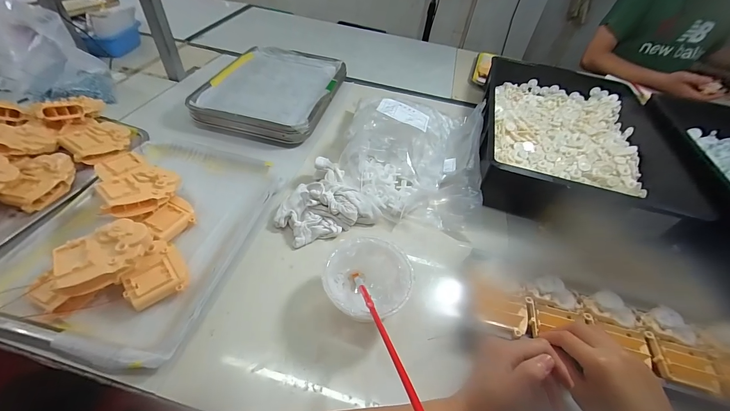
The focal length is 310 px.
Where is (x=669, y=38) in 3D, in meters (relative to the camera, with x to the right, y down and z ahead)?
(1.025, -0.563, 1.037)

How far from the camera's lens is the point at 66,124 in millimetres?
549

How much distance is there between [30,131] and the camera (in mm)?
502

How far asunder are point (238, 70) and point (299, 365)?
2.199ft

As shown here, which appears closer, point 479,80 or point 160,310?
point 160,310

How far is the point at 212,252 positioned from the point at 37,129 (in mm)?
384

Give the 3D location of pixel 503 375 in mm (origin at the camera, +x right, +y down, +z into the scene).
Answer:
(127, 156, 282)

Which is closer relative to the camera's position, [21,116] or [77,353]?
[77,353]

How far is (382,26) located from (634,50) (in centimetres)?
168.2

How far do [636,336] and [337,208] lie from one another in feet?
1.42

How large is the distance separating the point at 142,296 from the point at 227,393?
0.15 metres

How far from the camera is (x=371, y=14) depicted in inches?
90.86

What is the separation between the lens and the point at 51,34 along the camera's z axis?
1.845ft

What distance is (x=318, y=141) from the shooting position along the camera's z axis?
2.172ft

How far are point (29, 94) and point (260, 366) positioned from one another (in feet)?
2.52

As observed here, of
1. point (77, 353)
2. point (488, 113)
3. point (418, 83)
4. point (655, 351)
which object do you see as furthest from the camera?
point (418, 83)

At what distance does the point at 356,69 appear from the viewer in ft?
3.04

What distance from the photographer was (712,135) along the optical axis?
0.71 meters

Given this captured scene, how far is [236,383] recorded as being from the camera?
346 millimetres

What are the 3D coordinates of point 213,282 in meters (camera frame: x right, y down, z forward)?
(-0.197, 0.100, 0.402)

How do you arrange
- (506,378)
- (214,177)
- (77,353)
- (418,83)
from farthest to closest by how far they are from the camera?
(418,83) > (214,177) > (77,353) > (506,378)

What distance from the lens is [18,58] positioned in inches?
22.76

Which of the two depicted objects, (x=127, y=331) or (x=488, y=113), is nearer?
(x=127, y=331)
